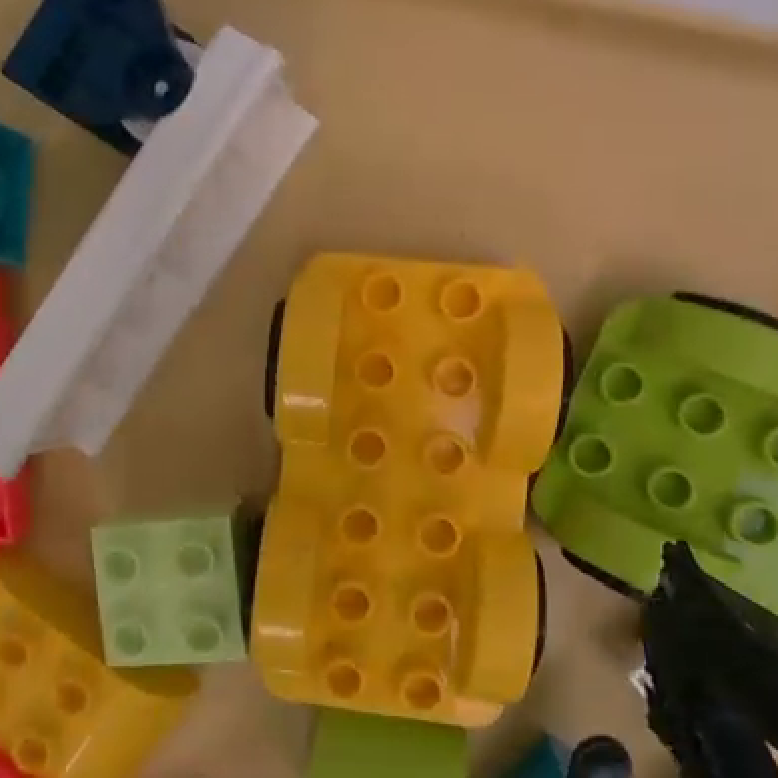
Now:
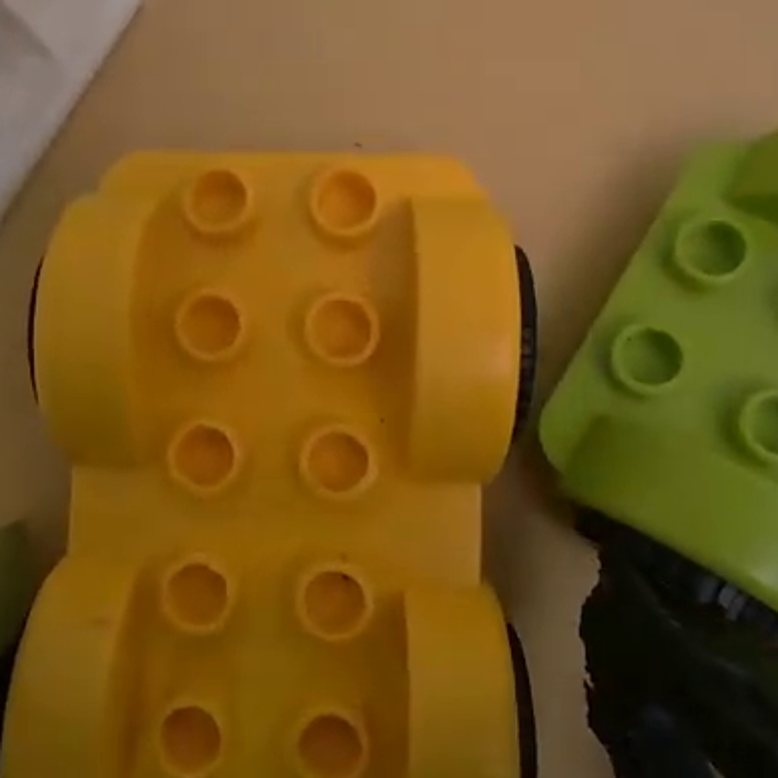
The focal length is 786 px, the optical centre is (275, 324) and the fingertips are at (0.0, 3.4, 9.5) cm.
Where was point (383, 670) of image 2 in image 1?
[464, 577]
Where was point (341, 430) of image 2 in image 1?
[449, 438]
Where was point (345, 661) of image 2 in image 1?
[443, 570]
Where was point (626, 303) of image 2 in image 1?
[578, 414]
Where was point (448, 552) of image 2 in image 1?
[506, 512]
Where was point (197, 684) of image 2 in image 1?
[357, 575]
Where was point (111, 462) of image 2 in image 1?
[314, 449]
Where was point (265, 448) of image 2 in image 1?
[404, 445]
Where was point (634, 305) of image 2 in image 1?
[582, 417]
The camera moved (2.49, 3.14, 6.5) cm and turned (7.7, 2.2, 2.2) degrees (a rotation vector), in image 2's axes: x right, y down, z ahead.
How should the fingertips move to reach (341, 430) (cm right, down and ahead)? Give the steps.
Match in image 1: (449, 438)
Lens distortion: small
With the camera's turn undone = (449, 438) rotated by (-7.7, -2.2, -2.2) degrees = (428, 541)
Shift in y = 541 − 430 = 111 px
Pixels from centre = 541 − 324 = 217 px
Depth = (focal length × move down − pixels from centre × move ahead) ÷ shift = (786 × 3.14 − 217 × 6.5) ÷ 111 = (2468.04 − 1410.5) ÷ 111 = 1057.54 ÷ 111 = 9.5 cm
Right of the camera = (x − centre x) × depth ÷ focal length = (341 − 275) × 9.5 ÷ 786 = 0.8 cm
Down from the camera = (y − centre y) × depth ÷ focal length = (430 − 324) × 9.5 ÷ 786 = 1.3 cm
From the fingertips = (right, down, depth) − fingertips = (0.8, 1.3, 9.5) − (0.0, 3.4, 9.5) = (0.8, -2.1, 0.0) cm
Between the fingers? no
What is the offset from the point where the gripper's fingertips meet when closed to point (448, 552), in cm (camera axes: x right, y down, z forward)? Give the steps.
Match in image 1: (506, 512)
Lens distortion: small
With the camera's turn undone = (506, 512) rotated by (-7.7, -2.2, -2.2) degrees = (492, 616)
Shift in y = 616 − 552 = 64 px
Pixels from centre = 616 − 324 = 292 px
Depth = (focal length × move down − pixels from centre × move ahead) ÷ shift = (786 × 3.14 − 292 × 6.5) ÷ 64 = (2468.04 − 1898) ÷ 64 = 570.04 ÷ 64 = 8.9 cm
Right of the camera = (x − centre x) × depth ÷ focal length = (448 − 275) × 8.9 ÷ 786 = 2.0 cm
Down from the camera = (y − centre y) × depth ÷ focal length = (552 − 324) × 8.9 ÷ 786 = 2.6 cm
From the fingertips = (right, down, depth) − fingertips = (2.0, 2.6, 8.9) − (0.0, 3.4, 9.5) = (2.0, -0.8, -0.6) cm
Between the fingers? yes
